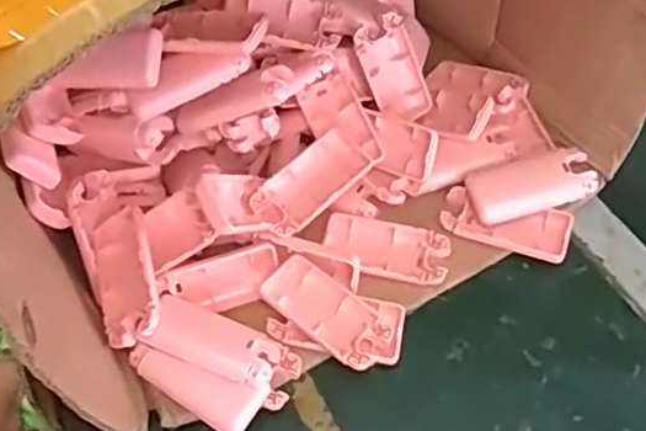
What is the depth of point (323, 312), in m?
0.50
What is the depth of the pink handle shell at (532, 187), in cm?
56.1
